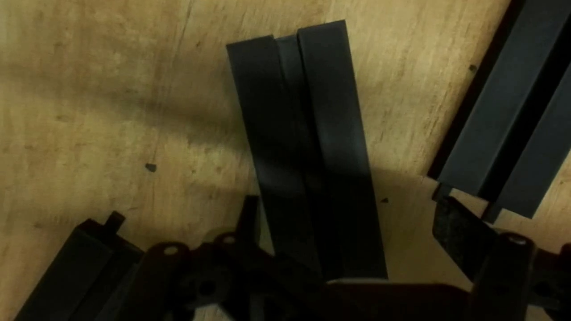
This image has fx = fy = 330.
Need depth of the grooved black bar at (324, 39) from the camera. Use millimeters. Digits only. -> 172
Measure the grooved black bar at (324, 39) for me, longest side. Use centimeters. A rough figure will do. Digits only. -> 15
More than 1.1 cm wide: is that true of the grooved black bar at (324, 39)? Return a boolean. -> True
